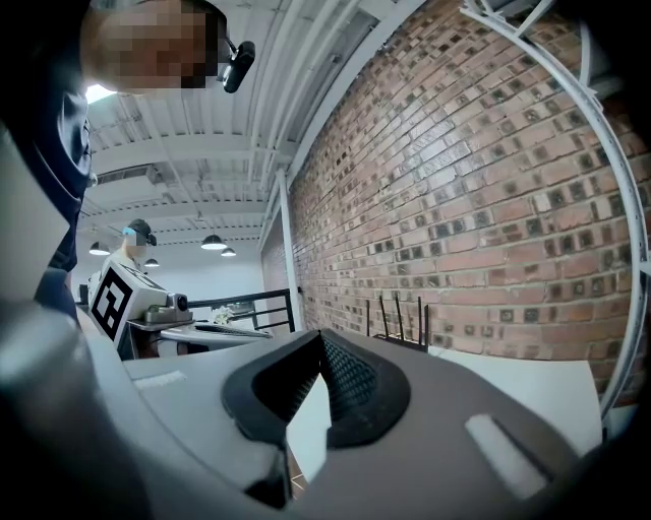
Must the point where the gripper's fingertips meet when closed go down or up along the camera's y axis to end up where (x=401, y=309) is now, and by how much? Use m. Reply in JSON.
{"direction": "down", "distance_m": 0.199}

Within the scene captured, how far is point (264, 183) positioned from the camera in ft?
6.644

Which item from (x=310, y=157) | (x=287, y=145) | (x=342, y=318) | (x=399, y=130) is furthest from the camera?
(x=287, y=145)

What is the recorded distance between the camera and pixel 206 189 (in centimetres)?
219.1

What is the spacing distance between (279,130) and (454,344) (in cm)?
200.3

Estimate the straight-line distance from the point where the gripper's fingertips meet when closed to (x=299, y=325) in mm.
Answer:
1691

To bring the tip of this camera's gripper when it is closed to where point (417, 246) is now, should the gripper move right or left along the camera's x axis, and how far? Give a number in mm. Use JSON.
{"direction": "right", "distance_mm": 376}

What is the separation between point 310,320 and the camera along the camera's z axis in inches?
65.17

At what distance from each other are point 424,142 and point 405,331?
32.03 inches

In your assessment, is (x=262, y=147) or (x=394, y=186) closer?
(x=394, y=186)

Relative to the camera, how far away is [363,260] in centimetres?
85.0

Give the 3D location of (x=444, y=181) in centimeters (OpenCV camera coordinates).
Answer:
(41.8, -26.0, 43.1)

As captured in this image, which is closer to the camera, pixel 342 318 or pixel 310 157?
pixel 342 318

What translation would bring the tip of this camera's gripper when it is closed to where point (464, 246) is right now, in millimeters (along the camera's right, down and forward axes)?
(463, -81, 297)

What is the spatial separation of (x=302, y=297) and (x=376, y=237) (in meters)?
1.336

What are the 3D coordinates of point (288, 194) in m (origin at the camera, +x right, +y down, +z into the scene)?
(-0.509, -0.823, 1.976)

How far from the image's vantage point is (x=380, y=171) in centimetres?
67.3

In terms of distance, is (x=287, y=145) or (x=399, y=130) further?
(x=287, y=145)

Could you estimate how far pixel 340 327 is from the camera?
111.6 centimetres

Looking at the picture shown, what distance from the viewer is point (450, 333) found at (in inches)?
17.34

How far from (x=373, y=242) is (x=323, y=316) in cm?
88.7

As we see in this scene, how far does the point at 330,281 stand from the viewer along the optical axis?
47.37 inches

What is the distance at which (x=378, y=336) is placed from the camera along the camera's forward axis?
61.7 centimetres

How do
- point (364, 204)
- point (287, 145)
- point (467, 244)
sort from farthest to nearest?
point (287, 145), point (364, 204), point (467, 244)

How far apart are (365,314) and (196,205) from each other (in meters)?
3.419

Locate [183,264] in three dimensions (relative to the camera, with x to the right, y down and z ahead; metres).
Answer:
(-3.545, 0.246, 3.010)

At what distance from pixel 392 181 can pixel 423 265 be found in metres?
0.397
